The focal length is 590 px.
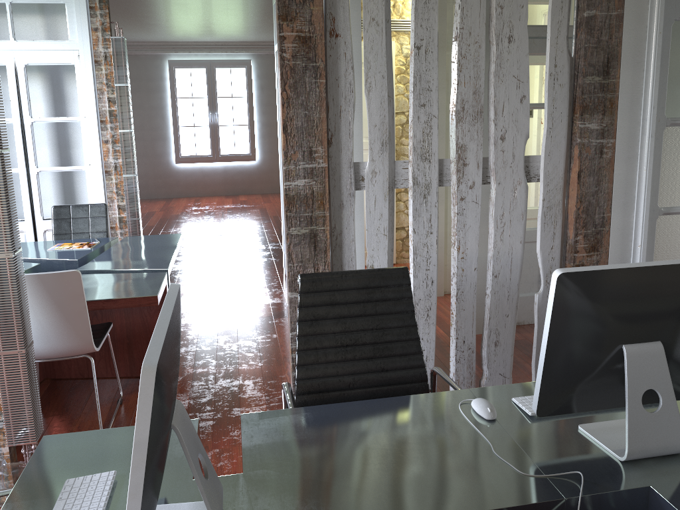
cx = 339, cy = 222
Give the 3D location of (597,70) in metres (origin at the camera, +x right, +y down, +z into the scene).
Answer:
(1.10, -0.65, 2.51)

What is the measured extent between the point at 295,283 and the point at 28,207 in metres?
3.81

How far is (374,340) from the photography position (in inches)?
85.3

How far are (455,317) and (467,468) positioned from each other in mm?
1226

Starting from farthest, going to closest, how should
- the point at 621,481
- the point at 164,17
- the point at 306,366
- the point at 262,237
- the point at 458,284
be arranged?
the point at 164,17, the point at 262,237, the point at 458,284, the point at 306,366, the point at 621,481

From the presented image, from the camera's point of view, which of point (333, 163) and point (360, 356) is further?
point (333, 163)

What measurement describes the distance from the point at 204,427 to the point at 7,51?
378cm

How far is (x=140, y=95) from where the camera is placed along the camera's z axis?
11358 millimetres

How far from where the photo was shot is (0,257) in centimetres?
226

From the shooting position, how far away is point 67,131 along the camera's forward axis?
5.48 m

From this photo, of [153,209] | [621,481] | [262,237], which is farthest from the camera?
[153,209]

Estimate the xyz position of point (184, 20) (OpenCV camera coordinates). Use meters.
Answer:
(-2.32, -3.00, 8.76)

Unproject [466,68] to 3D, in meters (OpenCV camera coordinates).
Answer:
(0.53, -0.64, 2.44)

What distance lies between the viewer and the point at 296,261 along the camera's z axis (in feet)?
7.91

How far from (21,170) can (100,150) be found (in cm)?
68

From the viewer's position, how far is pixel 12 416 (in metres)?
2.39

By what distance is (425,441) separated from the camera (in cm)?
156

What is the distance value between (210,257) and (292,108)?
4.70m

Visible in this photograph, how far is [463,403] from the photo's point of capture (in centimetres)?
176

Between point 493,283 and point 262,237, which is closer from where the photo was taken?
point 493,283

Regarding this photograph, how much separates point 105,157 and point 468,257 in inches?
150

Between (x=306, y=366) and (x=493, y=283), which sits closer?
(x=306, y=366)

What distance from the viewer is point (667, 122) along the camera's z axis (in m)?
2.66
